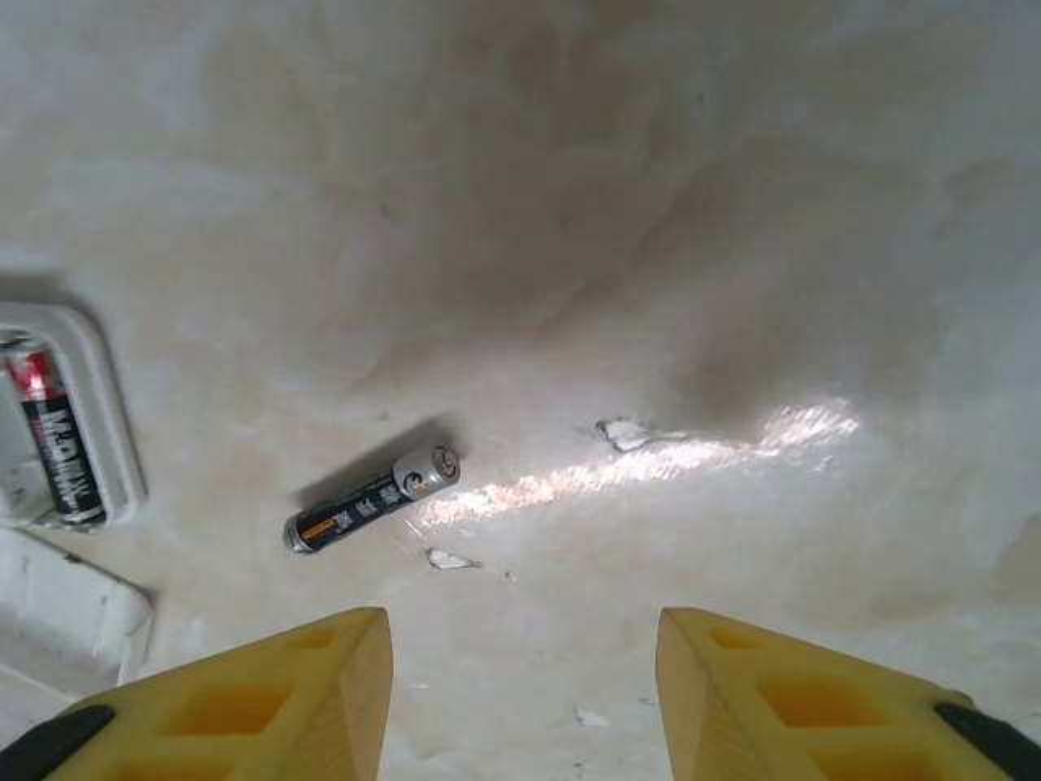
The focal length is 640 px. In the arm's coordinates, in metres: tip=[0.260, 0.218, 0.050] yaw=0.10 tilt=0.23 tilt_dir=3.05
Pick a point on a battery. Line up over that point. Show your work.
Battery: at (428, 471)
Spot straight below the gripper: (567, 493)
Error right in the picture ≈ -0.025 m
Error up in the picture ≈ 0.008 m
Picture right, in the arm's axes = (cos(yaw), sin(yaw)) = (cos(0.10), sin(0.10)) = (0.995, 0.100)
Picture up, in the arm's axes = (-sin(yaw), cos(yaw)) = (-0.100, 0.995)
Move = error right × picture right + error up × picture up = -0.025 × (0.995, 0.100) + 0.008 × (-0.100, 0.995) = (-0.026, 0.005) m
Goal = tip + move = (0.260, 0.218) + (-0.026, 0.005) = (0.234, 0.223) m
Distance to move = √((-0.026)² + 0.005²) = 0.026 m
Lined up to begin with (within 0.02 m)? 0.026 ≥ 0.02, so no
